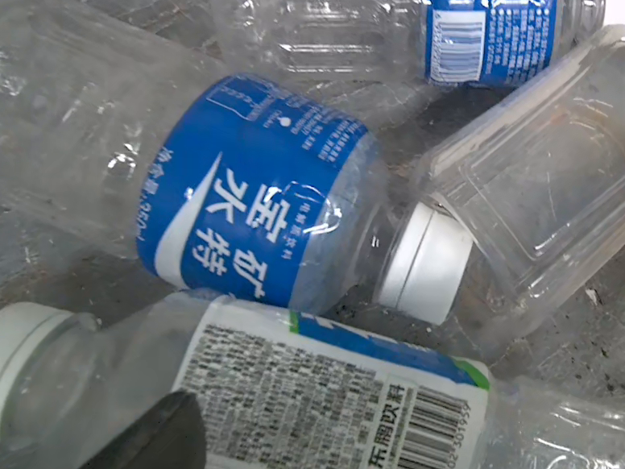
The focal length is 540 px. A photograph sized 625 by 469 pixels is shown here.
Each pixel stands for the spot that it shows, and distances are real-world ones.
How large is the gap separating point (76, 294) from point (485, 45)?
0.161 m

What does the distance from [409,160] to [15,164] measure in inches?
4.82

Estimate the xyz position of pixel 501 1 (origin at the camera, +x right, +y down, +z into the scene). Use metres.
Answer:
(0.062, -0.073, 0.165)

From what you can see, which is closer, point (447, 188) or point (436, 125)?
point (447, 188)

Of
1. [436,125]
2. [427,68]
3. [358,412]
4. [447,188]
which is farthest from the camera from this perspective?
[436,125]

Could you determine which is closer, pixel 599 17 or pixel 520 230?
pixel 520 230

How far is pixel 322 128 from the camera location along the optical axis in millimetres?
160

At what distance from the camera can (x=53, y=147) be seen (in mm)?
172

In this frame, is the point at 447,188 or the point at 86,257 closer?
the point at 447,188

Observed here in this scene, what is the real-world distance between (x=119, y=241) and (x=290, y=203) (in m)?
0.052

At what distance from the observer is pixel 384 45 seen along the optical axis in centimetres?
18.2

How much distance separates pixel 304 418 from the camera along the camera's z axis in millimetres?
137

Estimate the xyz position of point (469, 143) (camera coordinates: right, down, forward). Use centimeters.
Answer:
(4.8, -2.6, 16.1)

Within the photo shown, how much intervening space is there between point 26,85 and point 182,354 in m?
0.086

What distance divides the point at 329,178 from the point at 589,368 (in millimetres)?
119

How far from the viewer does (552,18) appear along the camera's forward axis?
166 mm

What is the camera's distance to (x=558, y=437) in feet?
0.433

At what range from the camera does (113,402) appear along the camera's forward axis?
0.146m

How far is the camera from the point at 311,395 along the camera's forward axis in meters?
0.138

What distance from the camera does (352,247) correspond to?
162 mm

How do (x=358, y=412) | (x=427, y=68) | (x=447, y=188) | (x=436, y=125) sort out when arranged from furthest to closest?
(x=436, y=125) > (x=427, y=68) > (x=447, y=188) > (x=358, y=412)

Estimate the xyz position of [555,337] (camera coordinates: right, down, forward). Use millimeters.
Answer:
(90, 36, 194)
